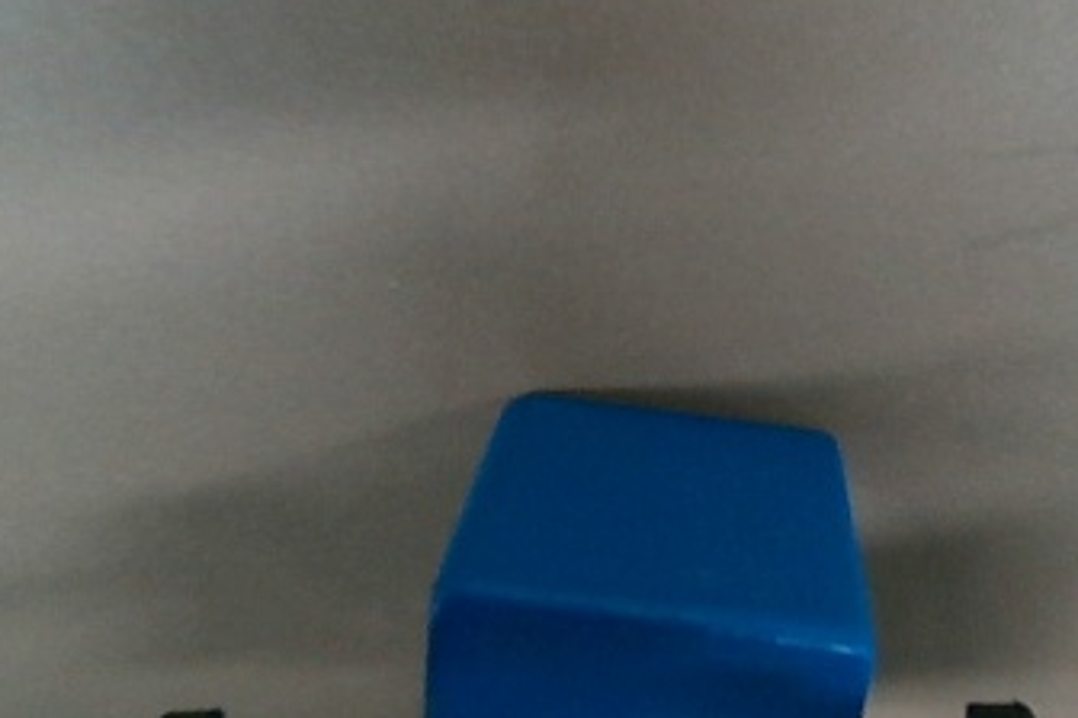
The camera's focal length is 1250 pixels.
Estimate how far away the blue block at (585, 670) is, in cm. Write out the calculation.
Actual size ≈ 5.0 cm
Edges: (426, 649), (862, 707)
Apparent size = √((862 - 426)² + (707 - 649)²) = 440 px
Distance from the camera = focal length × actual size / apparent size = 1250 × 5.0 / 440 = 14.2 cm
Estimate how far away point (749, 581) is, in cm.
14.7
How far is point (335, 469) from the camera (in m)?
0.188
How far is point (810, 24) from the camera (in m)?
0.164
